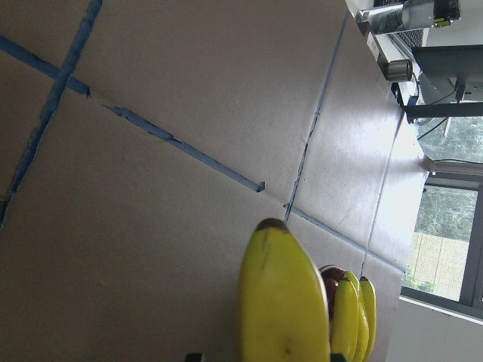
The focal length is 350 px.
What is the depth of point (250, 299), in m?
0.12
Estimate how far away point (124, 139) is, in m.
0.34
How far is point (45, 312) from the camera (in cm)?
30.6
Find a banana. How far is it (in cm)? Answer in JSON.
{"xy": [282, 299], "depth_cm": 12.2}
